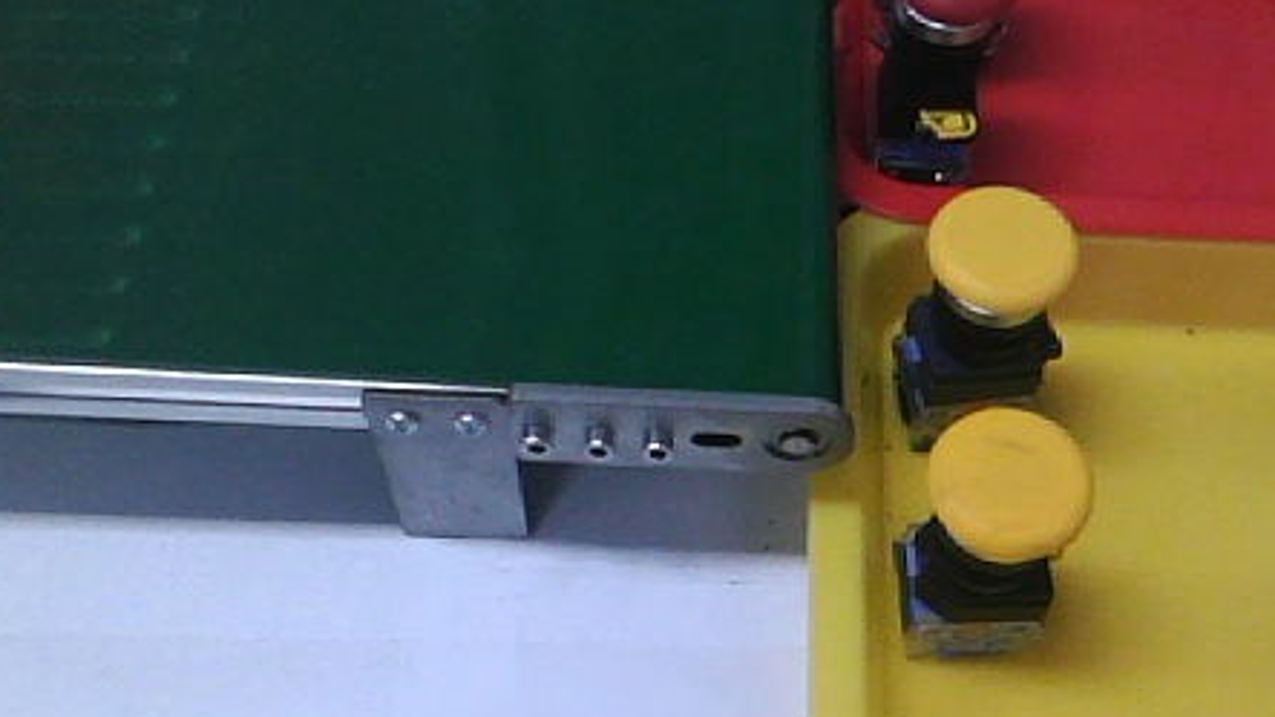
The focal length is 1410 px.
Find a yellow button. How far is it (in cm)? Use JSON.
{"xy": [1005, 476], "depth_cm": 31.5}
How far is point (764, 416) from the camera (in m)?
0.330
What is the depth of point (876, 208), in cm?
41.1
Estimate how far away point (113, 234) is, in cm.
33.8
